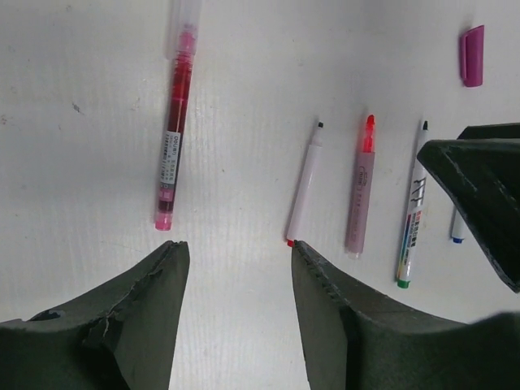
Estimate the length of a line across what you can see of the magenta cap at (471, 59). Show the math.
Actual size ~ 4.0 cm
Edges: (471, 29), (471, 86)
Size in pixels = 86 - 29 = 57 px
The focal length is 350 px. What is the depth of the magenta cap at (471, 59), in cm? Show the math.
Depth = focal length * actual size / size in pixels = 350 * 4.0 / 57 = 24.6 cm
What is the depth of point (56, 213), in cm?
19.6
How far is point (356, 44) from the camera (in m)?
0.230
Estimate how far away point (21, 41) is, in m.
0.171
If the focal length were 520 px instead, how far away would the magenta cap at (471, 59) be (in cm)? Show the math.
Depth = focal length * actual size / size in pixels = 520 * 4.0 / 57 = 36.5 cm
